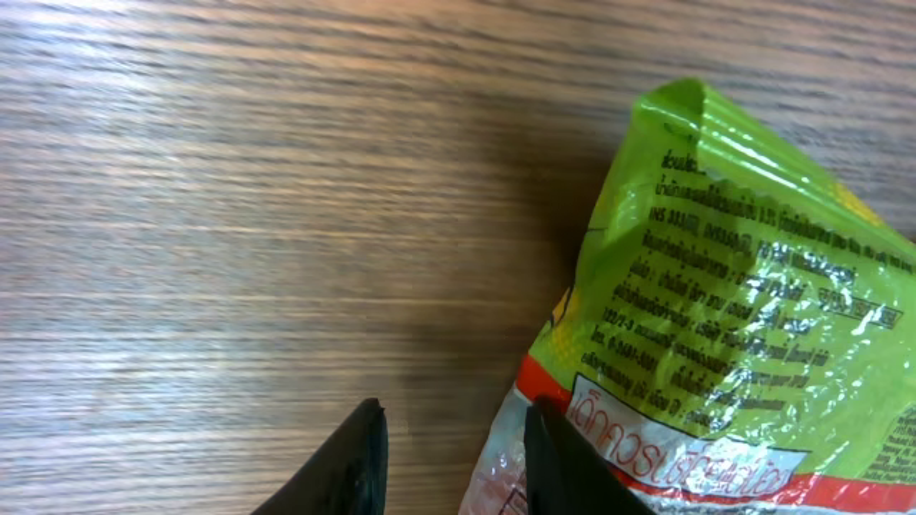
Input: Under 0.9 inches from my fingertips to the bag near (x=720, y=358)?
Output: no
